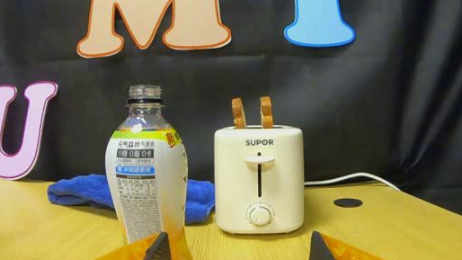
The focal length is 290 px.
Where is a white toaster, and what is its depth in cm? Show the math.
Pixel: (256, 151)
Opposite edges: (214, 179), (303, 179)
Apparent span = 303 - 214 = 89 px
Real span ≈ 12.7 cm
Distance from the camera = focal length * real span / apparent span = 290 * 12.7 / 89 = 41.4 cm
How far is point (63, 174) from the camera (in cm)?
64.5
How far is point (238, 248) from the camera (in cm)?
35.7
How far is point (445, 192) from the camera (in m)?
0.617
